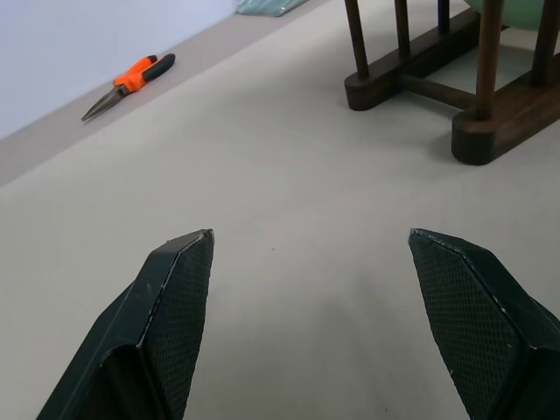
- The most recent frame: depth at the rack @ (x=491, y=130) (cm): 15.7
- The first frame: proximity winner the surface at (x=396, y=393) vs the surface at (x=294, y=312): surface at (x=396, y=393)
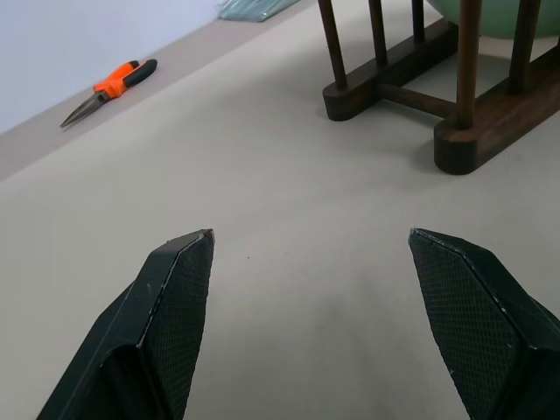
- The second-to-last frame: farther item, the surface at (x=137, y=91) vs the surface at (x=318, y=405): surface at (x=137, y=91)
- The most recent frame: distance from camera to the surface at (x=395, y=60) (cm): 24.3
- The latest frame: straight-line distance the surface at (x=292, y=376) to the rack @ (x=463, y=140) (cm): 12.6
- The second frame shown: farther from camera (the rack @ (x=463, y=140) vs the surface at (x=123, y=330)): rack @ (x=463, y=140)
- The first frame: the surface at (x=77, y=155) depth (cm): 34.5
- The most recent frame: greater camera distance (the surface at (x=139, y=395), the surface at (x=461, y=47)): surface at (x=461, y=47)
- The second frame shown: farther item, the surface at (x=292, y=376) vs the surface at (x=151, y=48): surface at (x=151, y=48)
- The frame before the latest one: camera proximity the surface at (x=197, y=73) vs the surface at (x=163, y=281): surface at (x=163, y=281)
